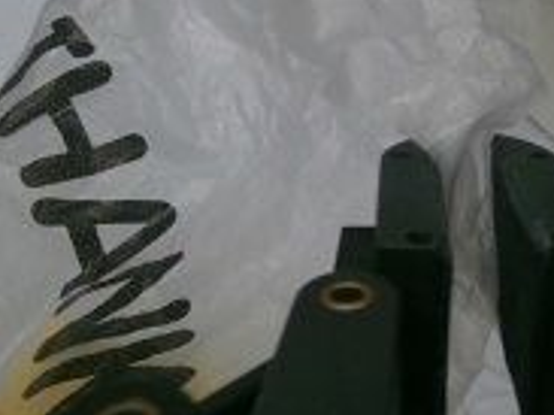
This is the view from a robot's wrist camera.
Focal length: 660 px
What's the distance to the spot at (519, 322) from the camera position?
3.3 inches, roughly.
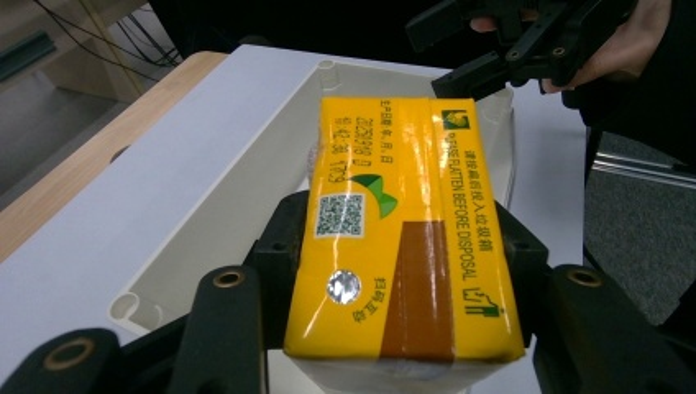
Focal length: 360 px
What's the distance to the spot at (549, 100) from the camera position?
16.2 inches, roughly.
